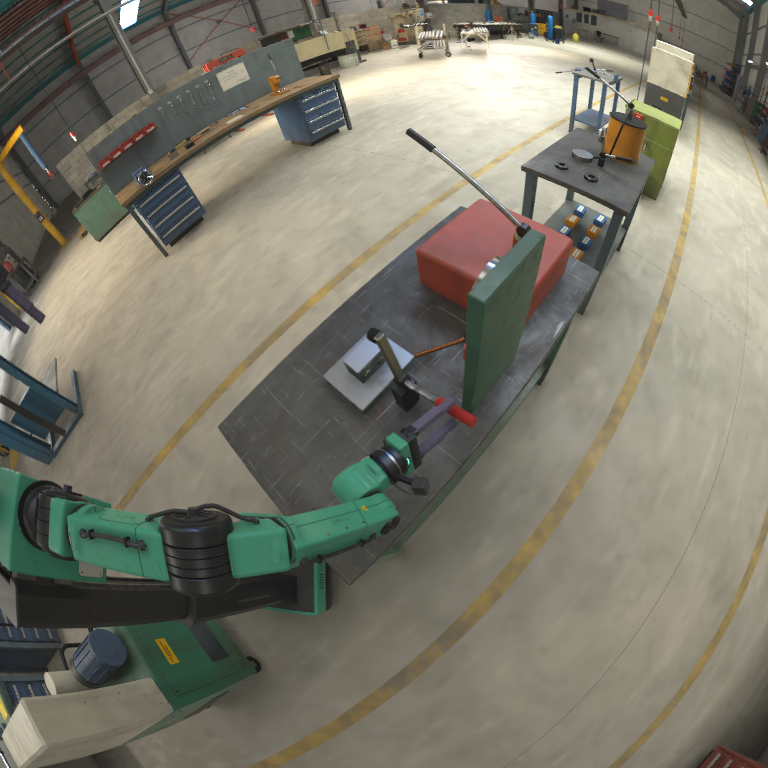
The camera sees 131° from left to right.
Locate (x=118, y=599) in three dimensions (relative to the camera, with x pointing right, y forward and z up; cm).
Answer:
(-53.8, 42.4, -43.7)

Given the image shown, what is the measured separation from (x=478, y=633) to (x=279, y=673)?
100.2 centimetres

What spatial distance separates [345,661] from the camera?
3.871 ft

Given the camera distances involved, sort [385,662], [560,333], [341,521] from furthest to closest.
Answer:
[385,662], [560,333], [341,521]

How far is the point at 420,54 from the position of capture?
600.0cm

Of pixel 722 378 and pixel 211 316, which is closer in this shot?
pixel 722 378

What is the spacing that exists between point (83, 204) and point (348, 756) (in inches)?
294.23

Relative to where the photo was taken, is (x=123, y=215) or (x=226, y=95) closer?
(x=226, y=95)

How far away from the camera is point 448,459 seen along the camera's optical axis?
765 mm

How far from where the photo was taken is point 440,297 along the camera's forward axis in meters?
0.983

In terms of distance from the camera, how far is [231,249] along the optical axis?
271.7 centimetres

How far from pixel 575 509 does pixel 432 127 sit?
426.7 centimetres

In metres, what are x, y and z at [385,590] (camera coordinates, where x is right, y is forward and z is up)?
(0.007, 1.322, -0.938)

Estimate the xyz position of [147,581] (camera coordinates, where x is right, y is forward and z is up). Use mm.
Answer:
(-617, 612, -515)

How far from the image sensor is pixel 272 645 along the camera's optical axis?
1.251m

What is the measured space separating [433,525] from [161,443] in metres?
1.817

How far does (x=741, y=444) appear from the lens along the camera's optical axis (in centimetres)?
116.7

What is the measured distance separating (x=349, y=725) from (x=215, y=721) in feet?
2.766

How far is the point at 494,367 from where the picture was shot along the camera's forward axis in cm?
70.6

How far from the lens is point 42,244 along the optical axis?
23.660ft

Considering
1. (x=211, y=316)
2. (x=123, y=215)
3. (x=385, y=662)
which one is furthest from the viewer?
(x=123, y=215)

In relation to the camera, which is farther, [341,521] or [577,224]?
[577,224]

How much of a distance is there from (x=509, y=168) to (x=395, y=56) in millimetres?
9269
